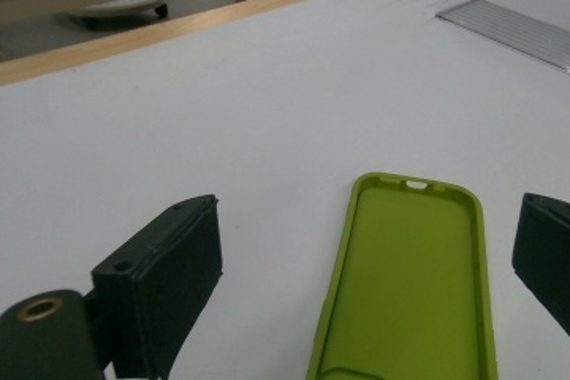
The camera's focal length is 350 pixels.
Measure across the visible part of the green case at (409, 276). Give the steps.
Physical size ≈ 7.8 cm
Edge pixels: (333, 276), (486, 276)
Apparent size = 486 - 333 = 153 px
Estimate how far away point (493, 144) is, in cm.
25.3
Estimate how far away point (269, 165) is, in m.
0.23
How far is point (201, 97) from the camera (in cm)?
28.3
